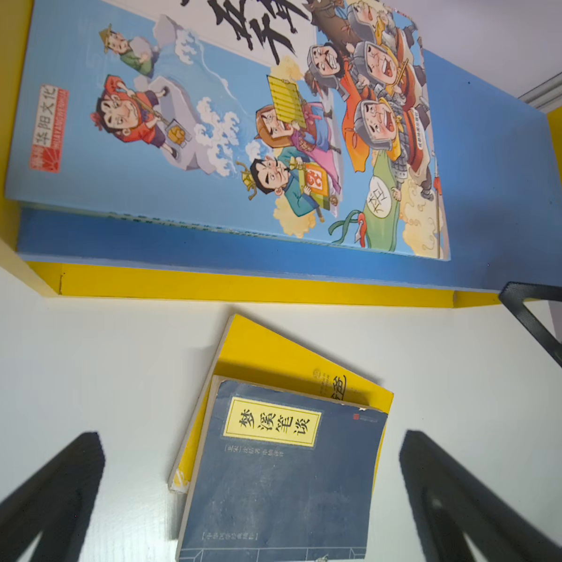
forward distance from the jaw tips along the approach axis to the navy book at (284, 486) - 0.105 metres
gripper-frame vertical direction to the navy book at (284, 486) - down
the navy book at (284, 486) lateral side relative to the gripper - right
